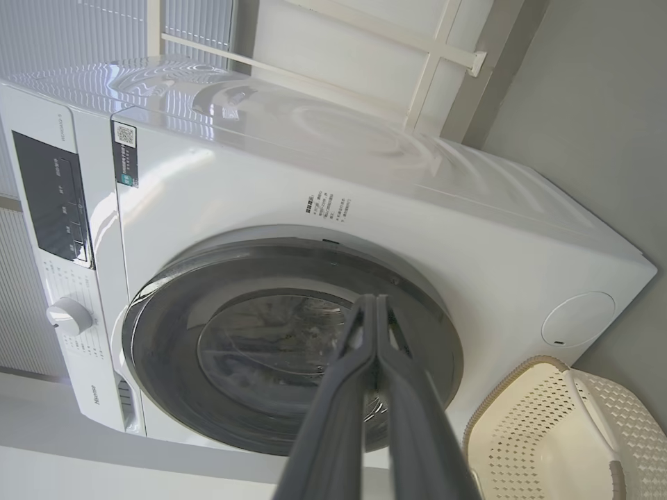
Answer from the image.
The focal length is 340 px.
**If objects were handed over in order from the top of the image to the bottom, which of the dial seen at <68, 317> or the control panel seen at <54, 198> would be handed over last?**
the dial

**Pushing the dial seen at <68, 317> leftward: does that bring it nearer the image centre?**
no

